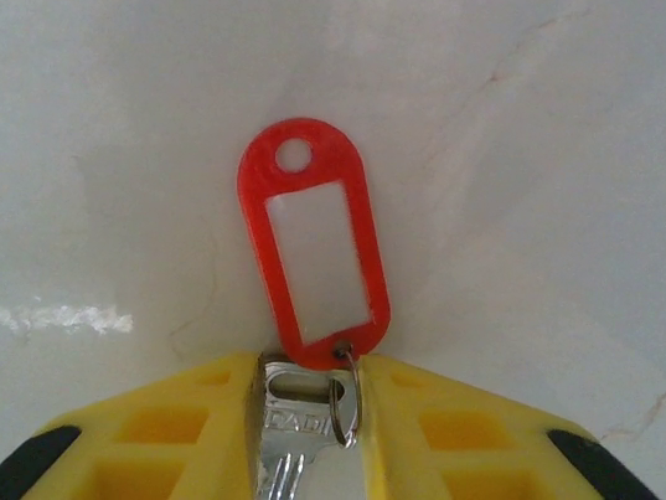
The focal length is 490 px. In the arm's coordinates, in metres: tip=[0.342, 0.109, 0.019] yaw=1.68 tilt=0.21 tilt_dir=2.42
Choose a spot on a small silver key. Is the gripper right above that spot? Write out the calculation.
Small silver key: pixel (298, 426)
Where the gripper would land: (310, 368)
Offset right in the image ≈ -0.002 m
Offset up in the image ≈ -0.014 m
Image right, in the arm's axes = (cos(yaw), sin(yaw)) = (cos(1.68), sin(1.68)) = (-0.109, 0.994)
Image up, in the arm's axes = (-sin(yaw), cos(yaw)) = (-0.994, -0.109)
Move = offset right × image right + offset up × image up = -0.002 × (-0.109, 0.994) + (-0.014) × (-0.994, -0.109) = (0.014, 0.000) m
Goal = tip + move = (0.342, 0.109) + (0.014, 0.000) = (0.356, 0.109) m
Length of the move = √(0.014² + 0.000²) = 0.014 m
Lined up (within 0.02 m)? 0.014 < 0.02, so yes
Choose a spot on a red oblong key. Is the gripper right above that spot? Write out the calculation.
Red oblong key: pixel (336, 164)
Where the gripper would land: (310, 368)
Offset right in the image ≈ 0.005 m
Offset up in the image ≈ 0.042 m
Image right, in the arm's axes = (cos(yaw), sin(yaw)) = (cos(1.68), sin(1.68)) = (-0.109, 0.994)
Image up, in the arm's axes = (-sin(yaw), cos(yaw)) = (-0.994, -0.109)
Move = offset right × image right + offset up × image up = 0.005 × (-0.109, 0.994) + 0.042 × (-0.994, -0.109) = (-0.042, 0.000) m
Goal = tip + move = (0.342, 0.109) + (-0.042, 0.000) = (0.300, 0.109) m
Length of the move = √((-0.042)² + 0.000²) = 0.042 m
Lined up (within 0.02 m)? 0.042 ≥ 0.02, so no
